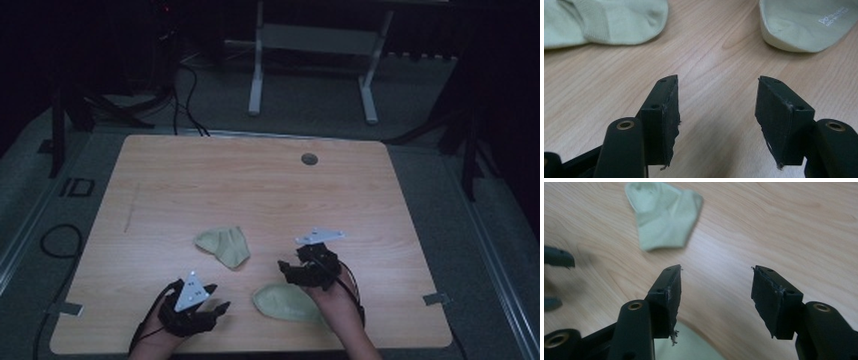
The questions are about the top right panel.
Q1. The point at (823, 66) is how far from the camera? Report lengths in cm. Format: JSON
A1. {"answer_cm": 15.5}

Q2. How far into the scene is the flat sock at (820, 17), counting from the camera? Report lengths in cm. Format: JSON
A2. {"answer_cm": 18.1}

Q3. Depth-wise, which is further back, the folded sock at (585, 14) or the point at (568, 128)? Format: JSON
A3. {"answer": "folded sock at (585, 14)"}

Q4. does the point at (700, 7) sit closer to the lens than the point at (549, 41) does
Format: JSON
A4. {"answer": false}

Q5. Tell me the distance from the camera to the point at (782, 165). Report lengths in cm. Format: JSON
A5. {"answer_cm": 7.9}

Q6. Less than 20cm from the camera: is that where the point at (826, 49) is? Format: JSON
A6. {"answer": true}

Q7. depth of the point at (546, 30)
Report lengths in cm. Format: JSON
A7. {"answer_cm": 15.4}

